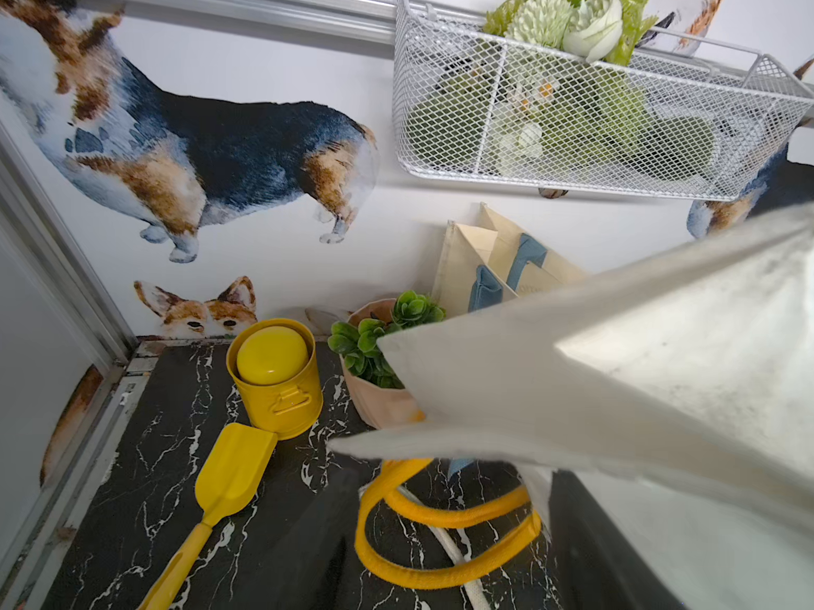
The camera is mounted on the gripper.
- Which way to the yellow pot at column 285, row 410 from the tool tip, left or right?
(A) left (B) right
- A
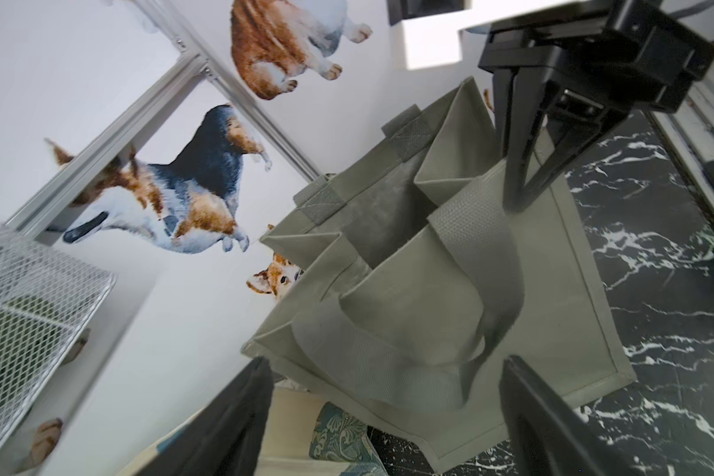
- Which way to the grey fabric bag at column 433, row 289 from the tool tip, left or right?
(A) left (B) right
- B
